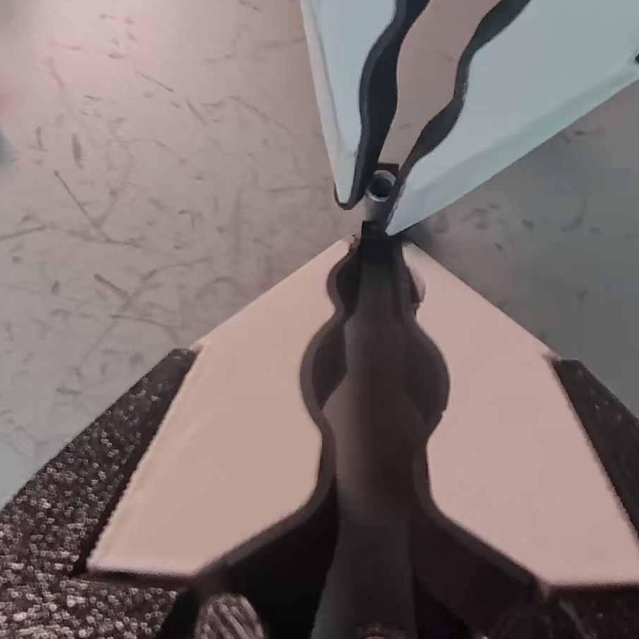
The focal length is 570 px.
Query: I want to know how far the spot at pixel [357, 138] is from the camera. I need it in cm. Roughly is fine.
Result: about 11 centimeters
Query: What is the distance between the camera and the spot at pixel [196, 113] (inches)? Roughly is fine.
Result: about 7 inches
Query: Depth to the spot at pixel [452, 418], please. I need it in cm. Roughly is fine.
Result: about 8 centimeters
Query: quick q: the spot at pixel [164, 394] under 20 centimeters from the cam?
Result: yes
